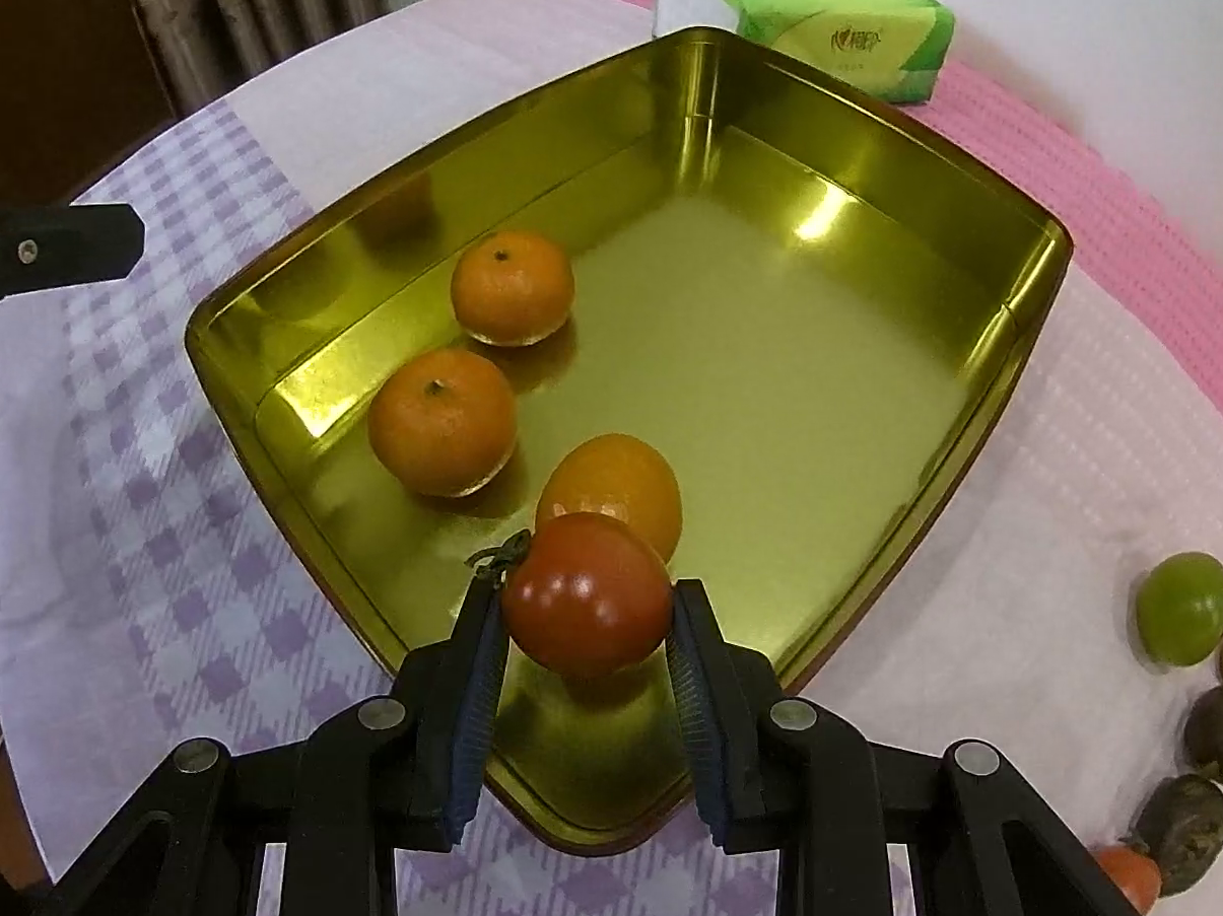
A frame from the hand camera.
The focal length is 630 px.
Prompt: Which is farther from the spot the photo was taken from, the cloth seen at (149, 609) or the tomato seen at (589, 600)?
Response: It would be the cloth.

Prompt: How much jaw opening does the tomato seen at (589, 600) require? A rough figure will do.
Response: I'd put it at 3 centimetres.

